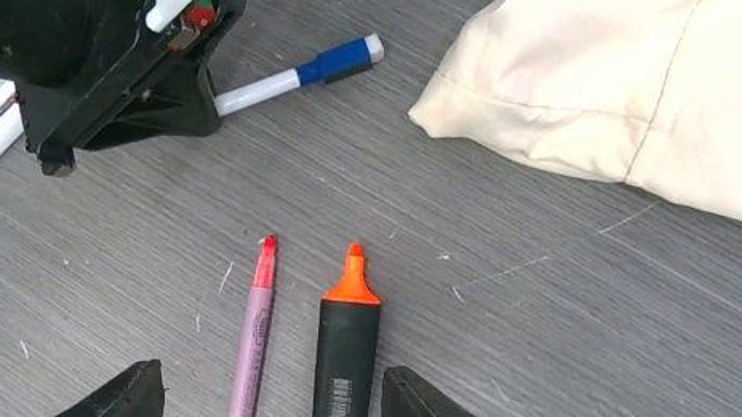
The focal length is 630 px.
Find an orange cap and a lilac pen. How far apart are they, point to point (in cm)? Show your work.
Orange cap: pixel (349, 291), depth ≈ 28.3 cm
Lilac pen: pixel (261, 294), depth ≈ 29.6 cm
Difference across the image ≈ 4.0 cm
Depth difference = 29.6 - 28.3 = 1.3 cm
Distance = √(difference across the image² + depth difference²) = √(4.0² + 1.3²) = 4.2 cm
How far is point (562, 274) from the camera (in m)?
0.282
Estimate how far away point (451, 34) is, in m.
0.293
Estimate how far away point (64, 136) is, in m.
0.223
